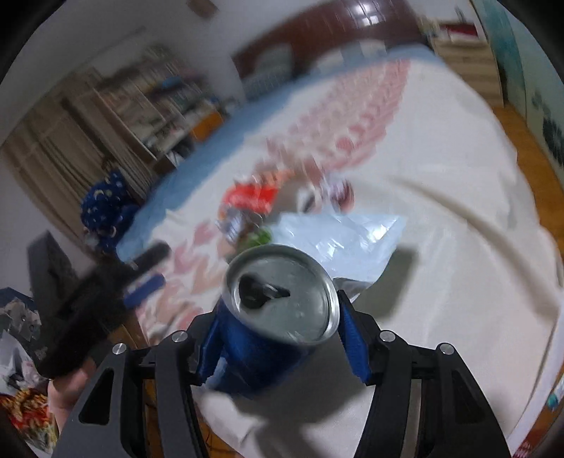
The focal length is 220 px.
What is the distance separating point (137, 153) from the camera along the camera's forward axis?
71.12 inches

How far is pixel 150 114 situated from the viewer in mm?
1683

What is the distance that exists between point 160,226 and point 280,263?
25.15 inches

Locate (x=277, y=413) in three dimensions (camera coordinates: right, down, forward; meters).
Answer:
(-0.003, 0.112, 0.109)

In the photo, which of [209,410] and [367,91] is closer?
[209,410]

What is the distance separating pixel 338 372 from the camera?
11.4cm

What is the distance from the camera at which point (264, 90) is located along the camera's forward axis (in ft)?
4.88

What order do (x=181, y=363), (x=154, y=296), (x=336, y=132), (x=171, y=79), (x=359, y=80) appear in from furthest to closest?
1. (x=171, y=79)
2. (x=359, y=80)
3. (x=336, y=132)
4. (x=154, y=296)
5. (x=181, y=363)

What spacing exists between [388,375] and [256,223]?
0.24 metres

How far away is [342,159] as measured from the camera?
321 mm

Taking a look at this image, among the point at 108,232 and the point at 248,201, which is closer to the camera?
the point at 248,201

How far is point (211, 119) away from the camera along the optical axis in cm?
198.4

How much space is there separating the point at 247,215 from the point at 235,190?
1.48 inches

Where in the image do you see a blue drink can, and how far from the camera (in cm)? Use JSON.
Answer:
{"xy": [267, 317], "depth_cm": 9.3}

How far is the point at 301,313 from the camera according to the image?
9.7 centimetres

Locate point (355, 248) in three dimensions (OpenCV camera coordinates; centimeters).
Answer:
(4.8, 0.5, 13.7)

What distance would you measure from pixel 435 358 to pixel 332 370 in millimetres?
72

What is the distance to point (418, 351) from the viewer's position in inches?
2.62
